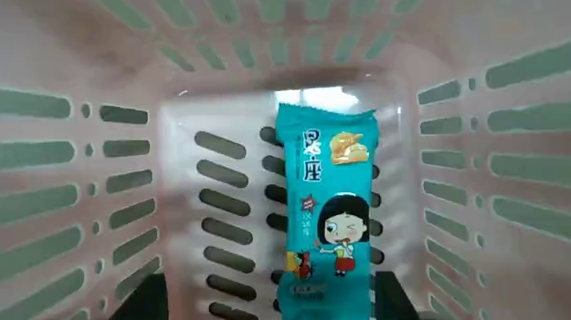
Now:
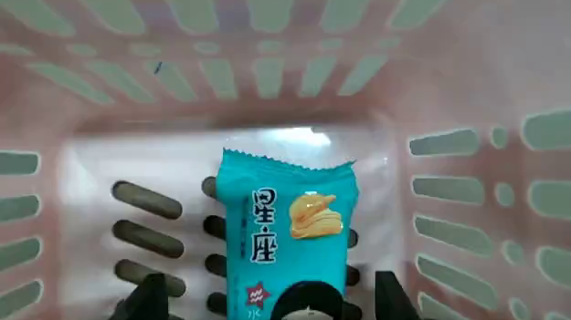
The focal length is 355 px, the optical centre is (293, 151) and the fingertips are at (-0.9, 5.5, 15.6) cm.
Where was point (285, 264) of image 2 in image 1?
[327, 182]
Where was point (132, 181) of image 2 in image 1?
[209, 132]
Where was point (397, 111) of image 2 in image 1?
[406, 73]
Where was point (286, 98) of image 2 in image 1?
[324, 65]
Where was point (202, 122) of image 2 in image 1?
[260, 85]
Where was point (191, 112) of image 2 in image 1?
[252, 78]
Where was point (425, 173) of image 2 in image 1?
[427, 117]
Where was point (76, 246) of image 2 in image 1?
[172, 178]
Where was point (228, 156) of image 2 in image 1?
[283, 108]
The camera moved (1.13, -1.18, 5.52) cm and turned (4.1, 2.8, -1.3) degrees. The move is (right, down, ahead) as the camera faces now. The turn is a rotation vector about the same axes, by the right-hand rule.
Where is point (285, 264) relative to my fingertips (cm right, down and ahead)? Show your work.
Same point in image 1: (327, 182)
Lens distortion: small
Corrected for the turn = (327, 182) rotated by (-4.1, -2.8, 1.3) degrees = (309, 208)
Shift in y = 208 - 264 = -56 px
Pixels from centre = 208 - 151 = 57 px
Depth = (focal length × move down - pixels from centre × move ahead) / shift = (355 × (-1.18) - 57 × 5.52) / (-56) = (-418.9 - 314.64) / (-56) = -733.54 / (-56) = 13.1 cm
Right of the camera = (x - centre x) × depth / focal length = (285 - 293) × 13.1 / 355 = -0.3 cm
Down from the camera = (y - centre y) × depth / focal length = (264 - 151) × 13.1 / 355 = 4.2 cm
From the fingertips = (right, down, depth) - fingertips = (-0.3, 4.2, 13.1) - (-0.9, 5.5, 15.6) = (0.6, -1.3, -2.5) cm
Is that point where the fingertips would close? maybe
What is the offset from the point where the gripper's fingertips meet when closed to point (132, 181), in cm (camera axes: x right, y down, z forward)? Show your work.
Same point in image 1: (209, 132)
Lens distortion: small
Corrected for the turn = (209, 132) rotated by (-4.1, -2.8, 1.3) degrees = (191, 155)
Shift in x = 191 - 132 = 59 px
Pixels from centre = 191 - 293 = -102 px
Depth = (focal length × move right - pixels from centre × move ahead) / shift = (355 × 1.13 - (-102) × 5.52) / 59 = (401.15 - (-563.04)) / 59 = 964.19 / 59 = 16.3 cm
Right of the camera = (x - centre x) × depth / focal length = (132 - 293) × 16.3 / 355 = -7.4 cm
Down from the camera = (y - centre y) × depth / focal length = (181 - 151) × 16.3 / 355 = 1.4 cm
From the fingertips = (right, down, depth) - fingertips = (-7.4, 1.4, 16.3) - (-0.9, 5.5, 15.6) = (-6.5, -4.1, 0.7) cm
Is that point where the fingertips would close? no
